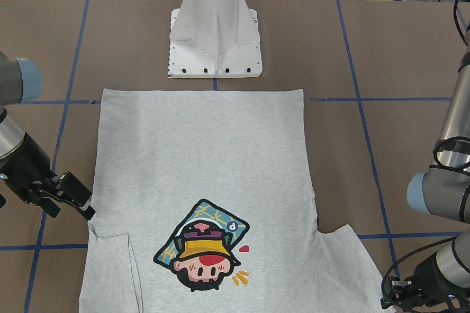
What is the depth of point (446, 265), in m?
0.598
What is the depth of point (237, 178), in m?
0.897
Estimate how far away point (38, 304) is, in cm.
75.9
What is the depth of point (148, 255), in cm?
81.2
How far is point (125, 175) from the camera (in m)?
0.891
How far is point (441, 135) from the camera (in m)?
0.698
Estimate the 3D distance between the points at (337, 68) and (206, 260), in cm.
67.7
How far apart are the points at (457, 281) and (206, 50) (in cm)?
83.9
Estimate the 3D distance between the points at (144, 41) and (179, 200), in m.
0.523
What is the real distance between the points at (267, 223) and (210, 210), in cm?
13.7
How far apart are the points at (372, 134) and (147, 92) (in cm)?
61.7
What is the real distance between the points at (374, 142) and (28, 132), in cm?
89.3
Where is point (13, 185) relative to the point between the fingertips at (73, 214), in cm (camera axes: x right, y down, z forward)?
-4.5, -5.2, -10.8
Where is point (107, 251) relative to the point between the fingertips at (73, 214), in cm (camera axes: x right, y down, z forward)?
1.6, 8.9, 12.4
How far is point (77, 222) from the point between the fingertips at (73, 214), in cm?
17.5
